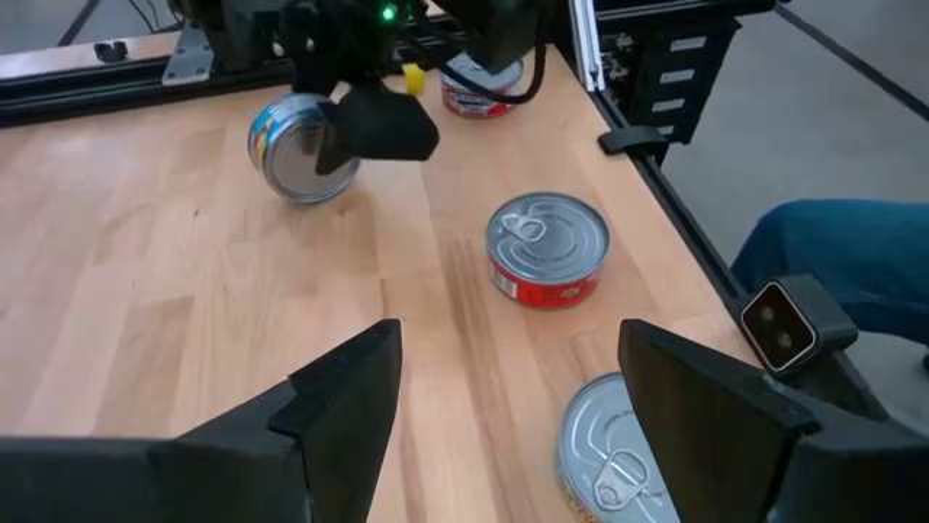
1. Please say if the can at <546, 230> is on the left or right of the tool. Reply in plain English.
Relative to the gripper, the can at <546, 230> is on the right.
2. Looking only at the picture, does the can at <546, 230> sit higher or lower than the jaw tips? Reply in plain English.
In the picture, the can at <546, 230> appears higher than the jaw tips.
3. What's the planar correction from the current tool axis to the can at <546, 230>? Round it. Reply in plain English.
In the tool frame, pointing the fingers straight at the can at <546, 230> calls for a shift of 0.04m right and 0.03m down.
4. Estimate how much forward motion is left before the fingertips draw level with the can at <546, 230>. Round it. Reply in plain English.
Along the tool axis, the can at <546, 230> sits beyond the tool tip by 0.23m.
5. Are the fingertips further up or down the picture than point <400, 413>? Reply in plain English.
In the picture, the fingertips appear further up.
